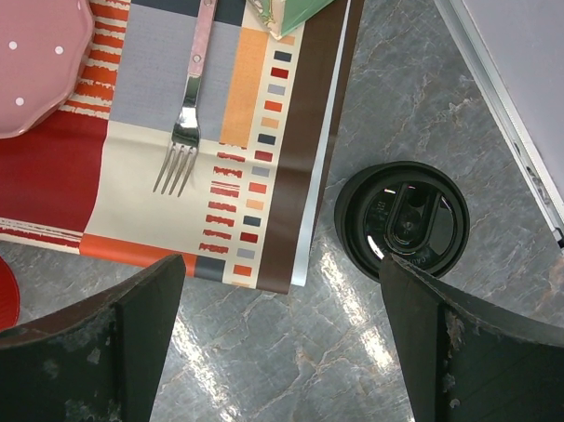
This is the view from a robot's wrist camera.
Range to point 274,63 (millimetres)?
300 millimeters

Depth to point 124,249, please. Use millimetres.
293 millimeters

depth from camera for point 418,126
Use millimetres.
305 millimeters

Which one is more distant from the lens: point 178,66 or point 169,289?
point 178,66

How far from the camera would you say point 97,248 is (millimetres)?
290 millimeters

